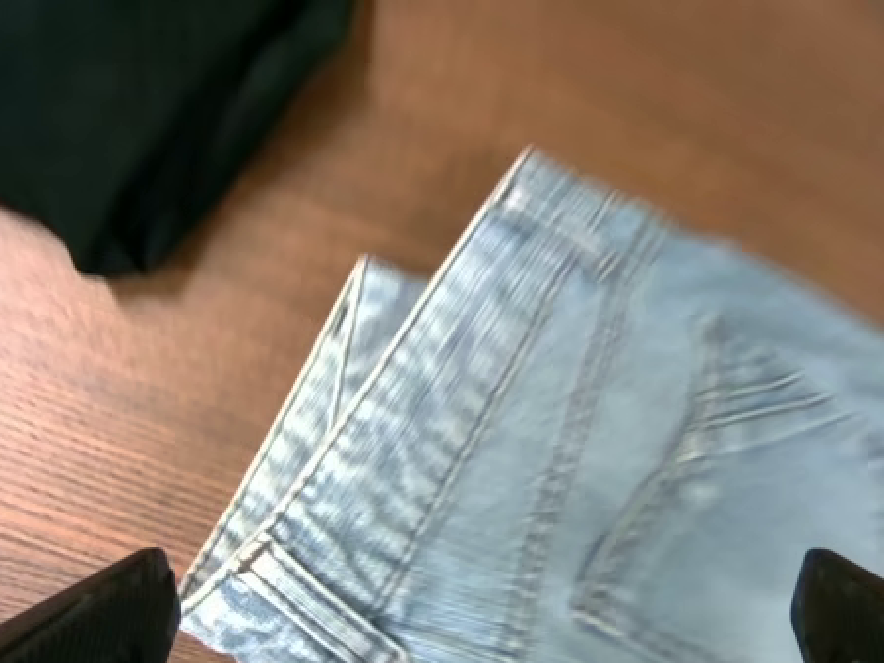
What's the distance from the claw tips to the pale blue denim jeans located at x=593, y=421 (millimeters)? Format: JSON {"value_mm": 163}
What vertical correction in the tool frame aligns the tool tip with the black garment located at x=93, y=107 (millimeters)? Format: JSON Count down as positive. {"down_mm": -56}
Which side would I find the black garment on relative to my fingers, left or right? Format: JSON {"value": "left"}
How far is the stitched pocket from where the picture was taken (millimeters)? Format: JSON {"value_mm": 271}
